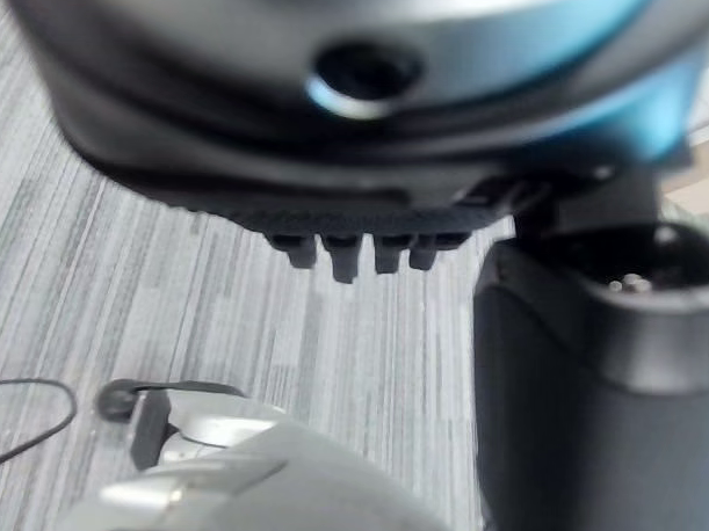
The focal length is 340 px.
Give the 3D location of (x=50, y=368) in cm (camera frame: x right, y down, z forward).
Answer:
(-43.3, 14.8, 50.5)

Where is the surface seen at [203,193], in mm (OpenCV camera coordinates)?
(-27, -13, 64)

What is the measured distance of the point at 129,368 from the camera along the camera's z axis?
53.7 centimetres

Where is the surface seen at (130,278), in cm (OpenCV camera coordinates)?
(-35.6, 2.4, 57.1)

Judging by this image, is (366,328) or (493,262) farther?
(366,328)

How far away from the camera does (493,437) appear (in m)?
0.066

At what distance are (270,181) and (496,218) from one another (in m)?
0.043

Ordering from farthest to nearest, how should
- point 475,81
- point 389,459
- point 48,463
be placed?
point 389,459
point 48,463
point 475,81

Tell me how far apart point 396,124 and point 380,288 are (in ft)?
2.359

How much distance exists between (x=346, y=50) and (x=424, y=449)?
0.790 m

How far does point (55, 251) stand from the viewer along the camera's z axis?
0.546 m

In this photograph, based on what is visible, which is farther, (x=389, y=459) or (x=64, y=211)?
(x=389, y=459)

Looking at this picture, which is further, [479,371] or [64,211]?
[64,211]

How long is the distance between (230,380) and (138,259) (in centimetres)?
24.9

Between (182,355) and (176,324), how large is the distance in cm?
5.2

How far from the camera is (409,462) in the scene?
26.63 inches

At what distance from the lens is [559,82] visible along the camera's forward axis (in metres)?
0.046

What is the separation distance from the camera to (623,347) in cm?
4.7

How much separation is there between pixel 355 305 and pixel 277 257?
0.186m

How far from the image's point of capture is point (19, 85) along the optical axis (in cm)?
59.2

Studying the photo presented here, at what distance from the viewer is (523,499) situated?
5.7 centimetres

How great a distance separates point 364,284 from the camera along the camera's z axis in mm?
749

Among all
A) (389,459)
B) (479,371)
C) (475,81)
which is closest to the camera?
(475,81)
